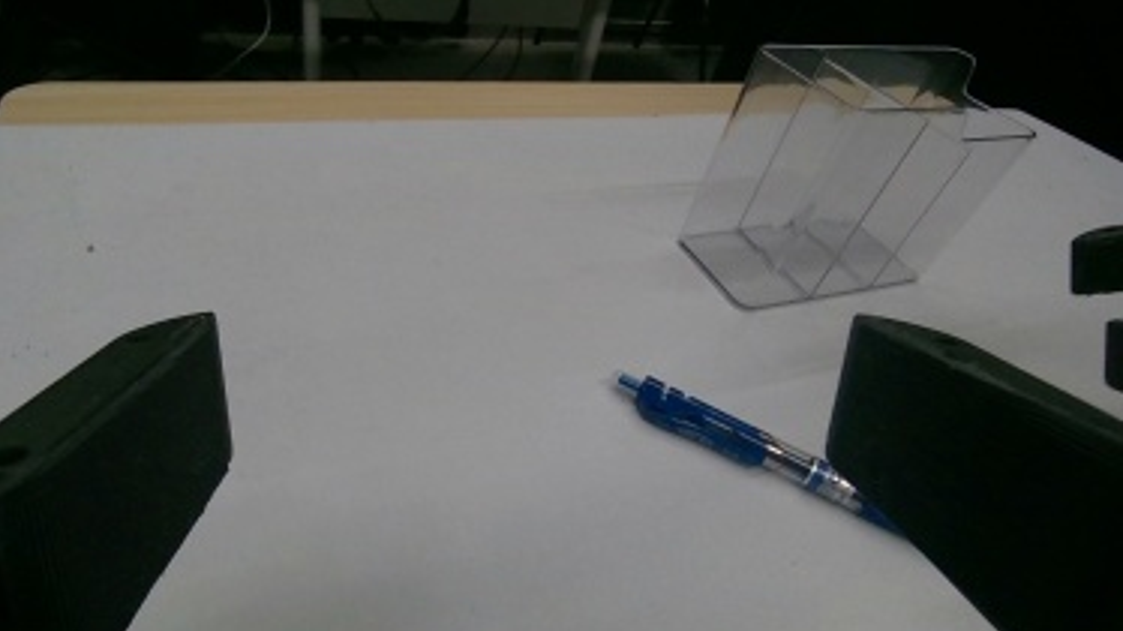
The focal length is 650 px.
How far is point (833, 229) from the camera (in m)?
0.288
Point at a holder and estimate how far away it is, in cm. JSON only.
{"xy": [860, 160], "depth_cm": 25.9}
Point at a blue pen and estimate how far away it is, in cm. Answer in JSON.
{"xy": [671, 410], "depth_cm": 24.4}
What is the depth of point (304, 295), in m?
0.268
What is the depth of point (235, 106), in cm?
40.3
